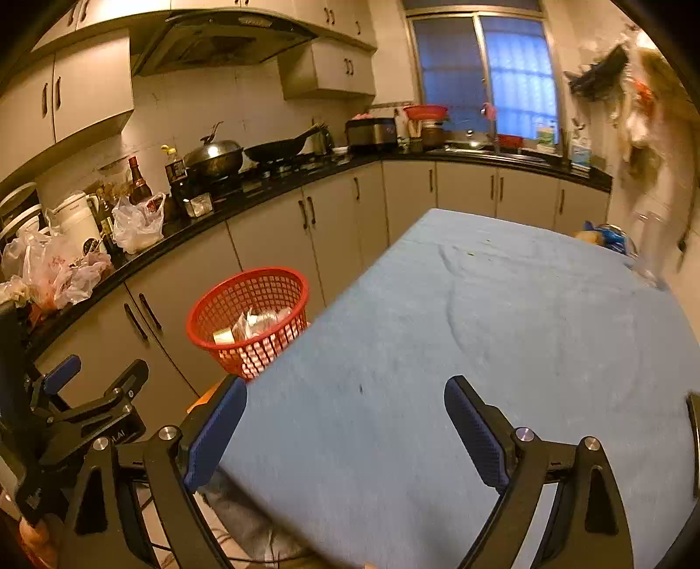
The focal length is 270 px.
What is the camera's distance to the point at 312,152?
1.718 m

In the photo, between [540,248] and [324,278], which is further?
[324,278]

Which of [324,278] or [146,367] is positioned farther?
[324,278]

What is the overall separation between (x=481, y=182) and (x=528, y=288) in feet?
4.048

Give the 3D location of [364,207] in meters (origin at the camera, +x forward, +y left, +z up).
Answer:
(1.498, -0.113, 0.555)

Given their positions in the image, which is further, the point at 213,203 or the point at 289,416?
the point at 213,203

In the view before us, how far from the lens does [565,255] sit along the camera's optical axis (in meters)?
0.408

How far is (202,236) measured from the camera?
746 mm

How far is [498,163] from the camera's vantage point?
114.8 centimetres

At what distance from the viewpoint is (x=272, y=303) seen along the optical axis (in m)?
0.511

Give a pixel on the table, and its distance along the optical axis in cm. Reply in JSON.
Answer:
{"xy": [460, 328], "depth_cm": 29.9}

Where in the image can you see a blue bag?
(610, 236)

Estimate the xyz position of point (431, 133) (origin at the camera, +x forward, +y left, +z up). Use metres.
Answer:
(1.493, -0.586, 1.143)

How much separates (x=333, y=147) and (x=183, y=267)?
1416mm

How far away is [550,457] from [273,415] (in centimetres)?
23.3

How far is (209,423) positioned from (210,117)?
1.549 metres

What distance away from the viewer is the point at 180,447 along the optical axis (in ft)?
0.202

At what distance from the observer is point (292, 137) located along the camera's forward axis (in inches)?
60.83

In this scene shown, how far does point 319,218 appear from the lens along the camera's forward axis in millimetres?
1202
